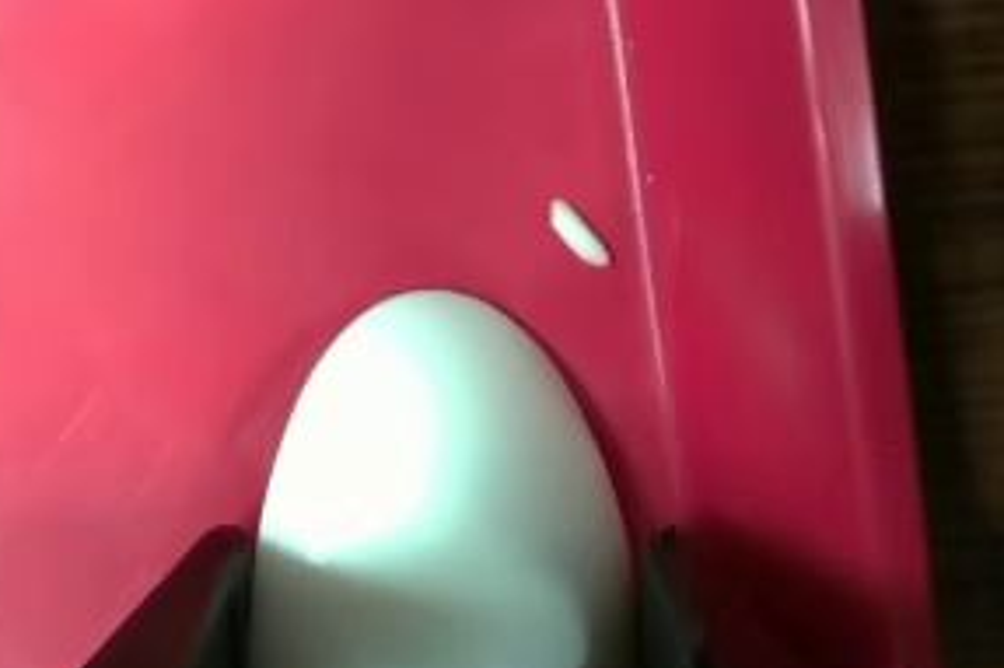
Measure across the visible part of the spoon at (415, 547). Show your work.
Actual size ≈ 3.1 cm
Edge pixels: (257, 547), (627, 547)
Size in the image = 627 − 257 = 370 px
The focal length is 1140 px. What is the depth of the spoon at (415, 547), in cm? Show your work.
Distance = focal length × actual size / size in the image = 1140 × 3.1 / 370 = 9.6 cm
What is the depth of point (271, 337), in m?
0.101
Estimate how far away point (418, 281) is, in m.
0.102
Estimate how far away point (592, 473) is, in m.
0.096
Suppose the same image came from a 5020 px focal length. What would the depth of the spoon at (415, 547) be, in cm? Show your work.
Distance = focal length × actual size / size in the image = 5020 × 3.1 / 370 = 42.1 cm
